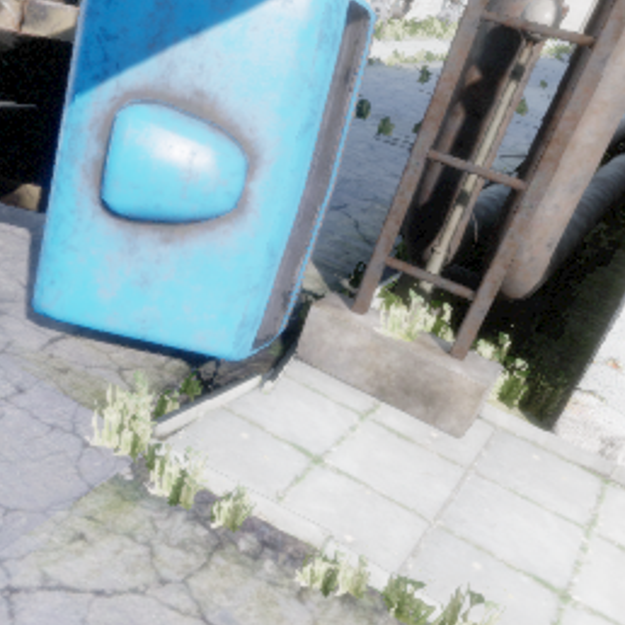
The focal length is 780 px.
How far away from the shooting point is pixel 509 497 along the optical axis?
270 inches

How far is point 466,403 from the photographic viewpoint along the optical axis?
24.1 feet

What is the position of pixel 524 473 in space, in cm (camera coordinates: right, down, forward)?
(178, 146, 729)

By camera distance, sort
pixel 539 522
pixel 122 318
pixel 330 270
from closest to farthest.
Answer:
pixel 122 318 < pixel 539 522 < pixel 330 270

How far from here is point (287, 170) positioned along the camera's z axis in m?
5.94

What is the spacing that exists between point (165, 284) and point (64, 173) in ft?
3.72

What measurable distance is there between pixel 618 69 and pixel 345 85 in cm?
223

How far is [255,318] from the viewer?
6368 millimetres

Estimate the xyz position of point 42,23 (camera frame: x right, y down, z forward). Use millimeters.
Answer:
(-2642, -2789, 7466)

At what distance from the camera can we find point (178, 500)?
5.27 metres

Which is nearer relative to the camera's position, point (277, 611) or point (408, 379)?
point (277, 611)

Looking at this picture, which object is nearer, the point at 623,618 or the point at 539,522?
the point at 623,618

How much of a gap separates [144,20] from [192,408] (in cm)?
291

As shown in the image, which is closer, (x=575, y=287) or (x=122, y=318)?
(x=122, y=318)

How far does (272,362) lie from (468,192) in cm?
234

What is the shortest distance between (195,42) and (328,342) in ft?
10.6

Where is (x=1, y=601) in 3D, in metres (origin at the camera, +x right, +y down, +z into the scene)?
(-1.78, 1.67, 4.06)

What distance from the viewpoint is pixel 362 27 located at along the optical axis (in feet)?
22.5

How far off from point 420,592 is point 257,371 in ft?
9.52

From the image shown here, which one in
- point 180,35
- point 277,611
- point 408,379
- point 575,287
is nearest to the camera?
point 277,611

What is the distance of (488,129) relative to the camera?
7488 millimetres

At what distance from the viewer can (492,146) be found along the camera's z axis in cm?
802

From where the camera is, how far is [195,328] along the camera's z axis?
6.11m
